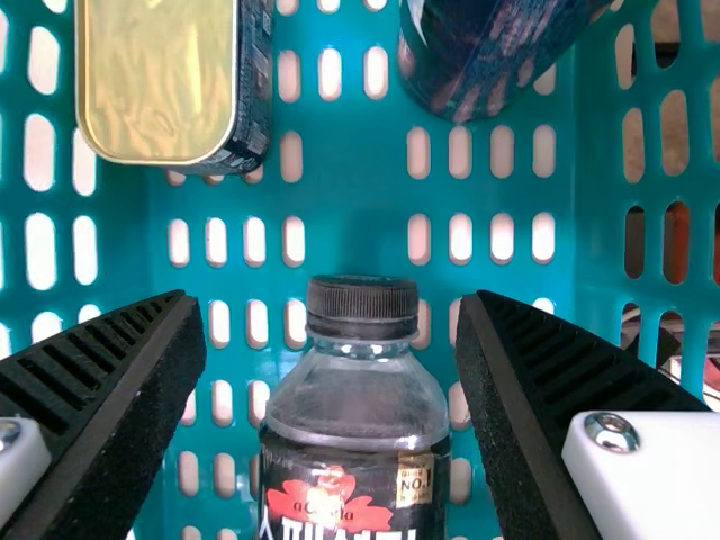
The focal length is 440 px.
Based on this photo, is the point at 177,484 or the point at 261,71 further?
the point at 177,484

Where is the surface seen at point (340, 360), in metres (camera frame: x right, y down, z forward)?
(-0.007, 0.033, 0.148)

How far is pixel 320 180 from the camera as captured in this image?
0.196 metres

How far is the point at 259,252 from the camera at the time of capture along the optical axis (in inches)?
7.83

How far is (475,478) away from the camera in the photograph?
20.1 cm

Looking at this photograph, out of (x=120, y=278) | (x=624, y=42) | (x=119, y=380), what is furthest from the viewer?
(x=120, y=278)

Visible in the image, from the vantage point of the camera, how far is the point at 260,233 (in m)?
0.198

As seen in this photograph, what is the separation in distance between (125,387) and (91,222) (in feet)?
0.382

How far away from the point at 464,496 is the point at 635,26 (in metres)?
0.202

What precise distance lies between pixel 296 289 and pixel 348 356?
6.1 centimetres

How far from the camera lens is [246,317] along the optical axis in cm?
20.1

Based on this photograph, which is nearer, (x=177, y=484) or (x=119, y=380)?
(x=119, y=380)

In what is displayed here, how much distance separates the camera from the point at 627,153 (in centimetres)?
15.7

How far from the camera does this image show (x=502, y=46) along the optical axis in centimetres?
11.4

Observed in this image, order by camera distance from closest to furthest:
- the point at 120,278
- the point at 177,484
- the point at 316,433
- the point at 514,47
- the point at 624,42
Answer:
the point at 514,47
the point at 316,433
the point at 624,42
the point at 120,278
the point at 177,484

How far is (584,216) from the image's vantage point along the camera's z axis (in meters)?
0.183

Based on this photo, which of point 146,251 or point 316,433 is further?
point 146,251

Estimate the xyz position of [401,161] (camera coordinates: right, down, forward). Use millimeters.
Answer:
(18, -45, 194)

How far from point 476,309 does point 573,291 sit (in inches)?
4.03

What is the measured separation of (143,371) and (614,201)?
0.165m

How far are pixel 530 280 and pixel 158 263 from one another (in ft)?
0.552

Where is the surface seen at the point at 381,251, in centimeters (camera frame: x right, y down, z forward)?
(1.0, -0.5, 19.7)

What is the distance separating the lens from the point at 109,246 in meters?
0.179
